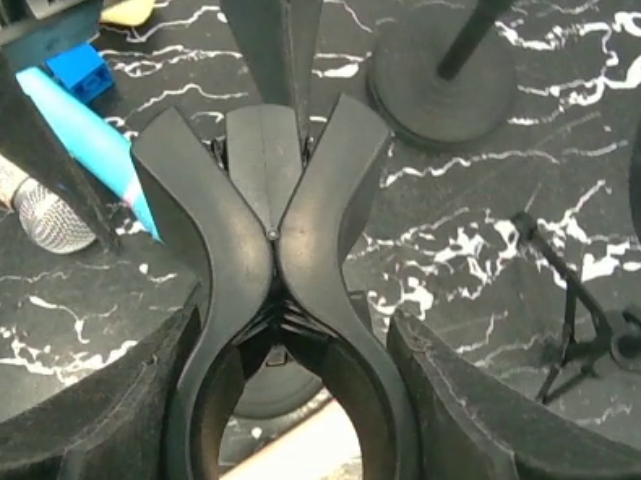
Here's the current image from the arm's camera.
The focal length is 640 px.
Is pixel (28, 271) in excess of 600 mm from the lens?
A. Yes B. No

B. No

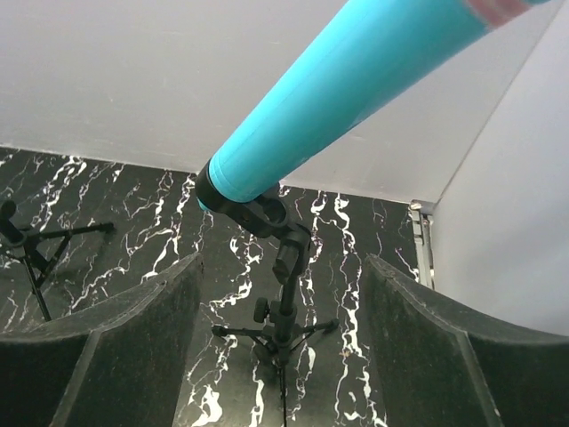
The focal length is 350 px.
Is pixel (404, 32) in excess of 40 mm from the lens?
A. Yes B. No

A. Yes

